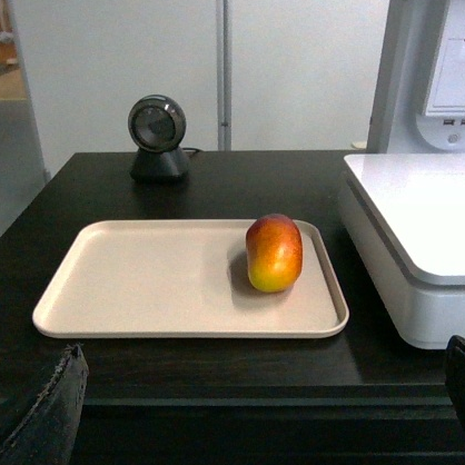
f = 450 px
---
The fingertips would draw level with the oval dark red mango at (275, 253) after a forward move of 30.8 cm.
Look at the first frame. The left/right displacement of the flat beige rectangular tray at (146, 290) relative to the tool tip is 9.0 cm to the left.
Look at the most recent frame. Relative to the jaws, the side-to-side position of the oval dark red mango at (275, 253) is 4.4 cm to the right.
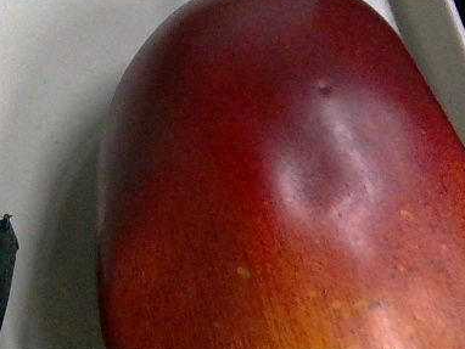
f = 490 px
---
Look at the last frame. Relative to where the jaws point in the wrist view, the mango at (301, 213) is 2.7 cm up.
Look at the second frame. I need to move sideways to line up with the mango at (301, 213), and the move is 0.9 cm to the right.
